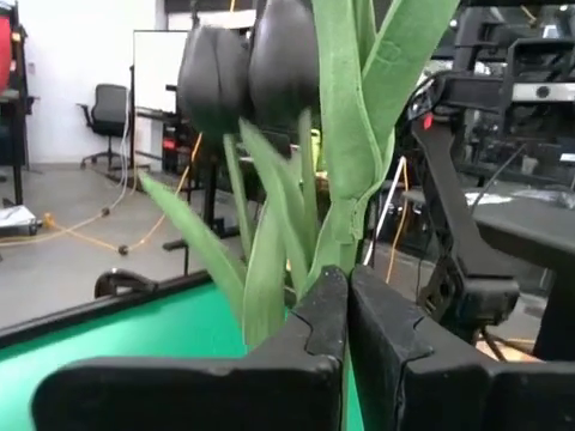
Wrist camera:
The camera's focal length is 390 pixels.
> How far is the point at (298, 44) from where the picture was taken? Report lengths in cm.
13.3cm
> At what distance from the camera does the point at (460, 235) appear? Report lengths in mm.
448mm
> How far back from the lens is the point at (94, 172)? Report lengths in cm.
479.8cm
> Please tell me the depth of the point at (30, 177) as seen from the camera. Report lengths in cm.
422.6cm
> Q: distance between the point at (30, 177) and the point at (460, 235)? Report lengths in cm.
478.6cm
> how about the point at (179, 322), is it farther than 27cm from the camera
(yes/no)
yes
